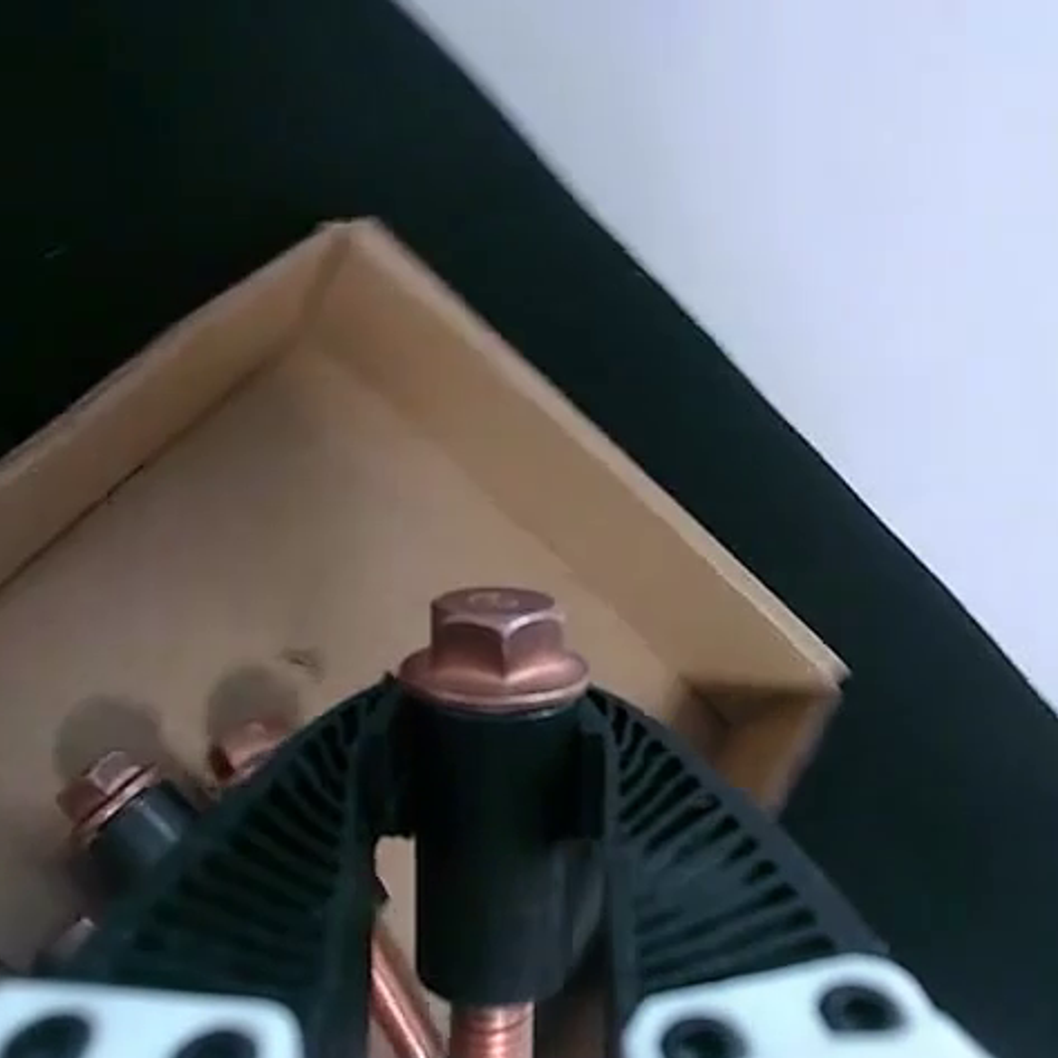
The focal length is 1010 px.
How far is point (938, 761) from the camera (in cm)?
29.8
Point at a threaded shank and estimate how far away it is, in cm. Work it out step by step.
Location: (493, 1043)
Endpoints: (450, 1037), (533, 1037)
Size in pixels = 533 - 450 = 83 px
Real size ≈ 1.0 cm
Depth = focal length × real size / size in pixels = 1010 × 1.0 / 83 = 12.2 cm
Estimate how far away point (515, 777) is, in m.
0.12
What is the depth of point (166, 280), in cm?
24.9
